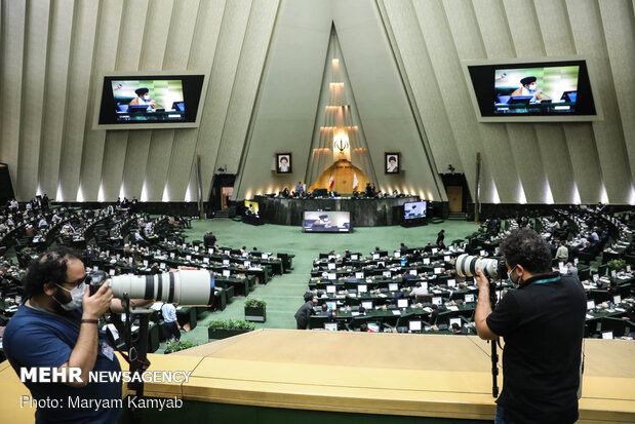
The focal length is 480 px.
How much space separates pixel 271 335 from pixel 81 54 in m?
25.2

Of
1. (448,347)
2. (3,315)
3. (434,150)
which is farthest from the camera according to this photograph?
(434,150)

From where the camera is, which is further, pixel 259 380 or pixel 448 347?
pixel 448 347

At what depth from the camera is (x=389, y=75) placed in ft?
79.7

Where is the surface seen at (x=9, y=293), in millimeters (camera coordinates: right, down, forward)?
(-6924, 1824, 10696)

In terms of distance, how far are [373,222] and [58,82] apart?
57.0ft

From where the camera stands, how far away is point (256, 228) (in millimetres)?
23403

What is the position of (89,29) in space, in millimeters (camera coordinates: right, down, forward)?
(-11063, -8871, 23098)

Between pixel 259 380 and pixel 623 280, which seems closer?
pixel 259 380

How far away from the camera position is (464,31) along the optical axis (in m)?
21.9

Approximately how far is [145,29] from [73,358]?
2519 centimetres

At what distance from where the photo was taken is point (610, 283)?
967cm

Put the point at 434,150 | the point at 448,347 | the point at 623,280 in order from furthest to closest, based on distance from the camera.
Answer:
the point at 434,150
the point at 623,280
the point at 448,347

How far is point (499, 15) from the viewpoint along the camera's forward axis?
69.5 ft

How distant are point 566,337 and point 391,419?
767mm

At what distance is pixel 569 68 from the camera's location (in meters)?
20.1

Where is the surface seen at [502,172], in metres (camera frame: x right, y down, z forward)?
(9.37, -1.98, 24.15)

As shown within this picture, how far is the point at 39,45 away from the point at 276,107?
11.9 meters

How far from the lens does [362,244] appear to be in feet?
62.4

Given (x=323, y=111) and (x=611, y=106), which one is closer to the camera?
(x=611, y=106)

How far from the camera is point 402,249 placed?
15.3 meters

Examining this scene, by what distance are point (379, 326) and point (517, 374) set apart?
626cm

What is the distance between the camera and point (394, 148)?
1040 inches
